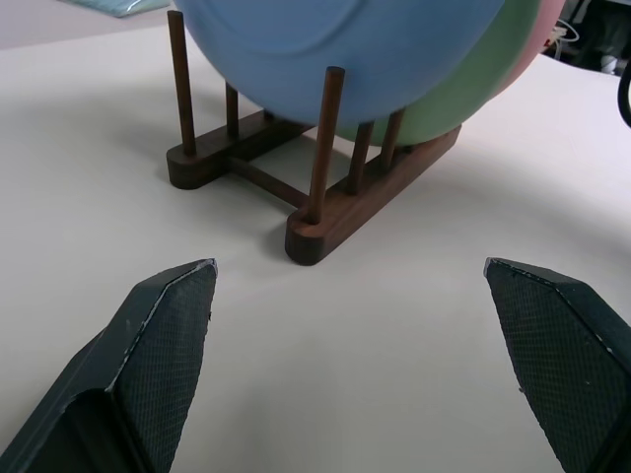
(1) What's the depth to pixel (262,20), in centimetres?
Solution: 16.1 cm.
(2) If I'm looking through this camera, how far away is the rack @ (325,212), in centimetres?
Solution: 20.9 cm.
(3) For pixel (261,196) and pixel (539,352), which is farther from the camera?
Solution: Pixel (261,196).
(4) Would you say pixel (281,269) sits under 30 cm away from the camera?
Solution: Yes.
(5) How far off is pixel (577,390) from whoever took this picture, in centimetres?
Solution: 6.7 cm.
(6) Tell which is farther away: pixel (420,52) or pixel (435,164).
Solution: Pixel (435,164).
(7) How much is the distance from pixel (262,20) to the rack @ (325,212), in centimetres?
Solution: 9.6 cm.
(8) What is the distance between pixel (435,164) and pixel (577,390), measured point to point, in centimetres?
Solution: 25.9 cm.
